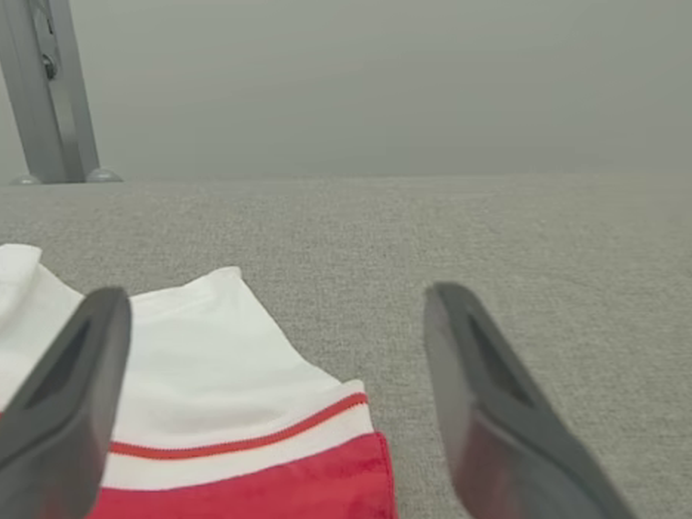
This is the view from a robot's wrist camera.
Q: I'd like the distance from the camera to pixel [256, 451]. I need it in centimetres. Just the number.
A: 21.0
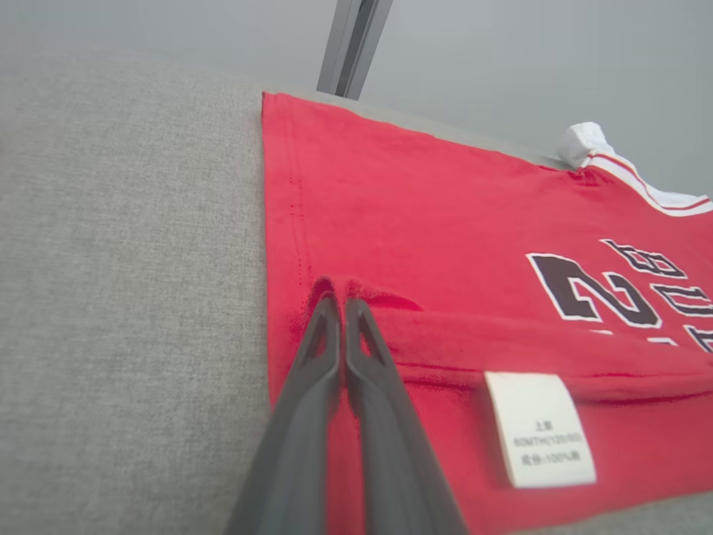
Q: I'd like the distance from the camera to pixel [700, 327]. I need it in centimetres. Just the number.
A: 20.3
